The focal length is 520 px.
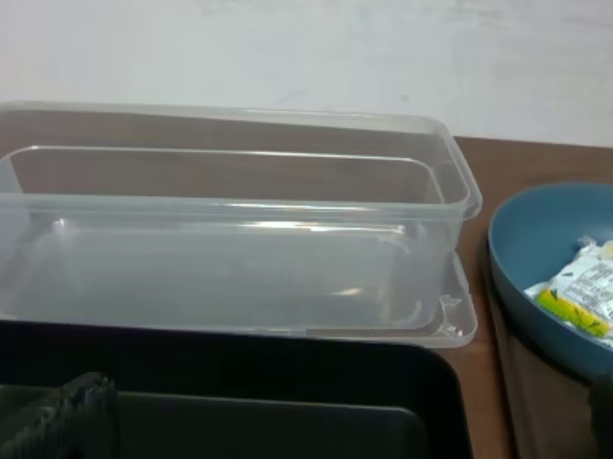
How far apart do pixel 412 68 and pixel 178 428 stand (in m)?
0.437

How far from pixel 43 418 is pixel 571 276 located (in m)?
0.323

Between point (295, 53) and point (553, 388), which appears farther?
point (295, 53)

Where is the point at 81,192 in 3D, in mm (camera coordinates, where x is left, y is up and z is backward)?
(170, 29, -407)

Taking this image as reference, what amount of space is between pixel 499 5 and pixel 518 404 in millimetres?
407

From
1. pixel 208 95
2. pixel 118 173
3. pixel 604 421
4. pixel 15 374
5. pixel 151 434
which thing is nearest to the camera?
pixel 604 421

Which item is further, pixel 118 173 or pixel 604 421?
pixel 118 173

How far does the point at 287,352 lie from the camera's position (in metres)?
0.280

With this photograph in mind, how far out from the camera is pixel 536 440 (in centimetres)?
27.0

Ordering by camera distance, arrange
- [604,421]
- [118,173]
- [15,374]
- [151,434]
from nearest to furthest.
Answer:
[604,421], [151,434], [15,374], [118,173]

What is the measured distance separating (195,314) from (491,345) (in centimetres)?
19.3

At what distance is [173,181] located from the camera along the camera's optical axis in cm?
40.6

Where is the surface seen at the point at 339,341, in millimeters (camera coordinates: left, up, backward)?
(-18, -59, -275)

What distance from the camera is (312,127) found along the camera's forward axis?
1.259 ft

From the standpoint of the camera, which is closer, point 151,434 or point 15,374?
point 151,434

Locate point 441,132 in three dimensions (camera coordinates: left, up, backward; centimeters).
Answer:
(-9.6, 6.9, -35.6)

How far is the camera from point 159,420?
0.288 metres

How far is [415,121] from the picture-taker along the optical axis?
0.372 m

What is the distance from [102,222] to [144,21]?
36.1cm

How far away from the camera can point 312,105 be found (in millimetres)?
599

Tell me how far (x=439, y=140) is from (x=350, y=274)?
0.380ft

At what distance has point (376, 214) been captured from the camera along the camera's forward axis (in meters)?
0.272

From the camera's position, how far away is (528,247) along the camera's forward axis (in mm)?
381
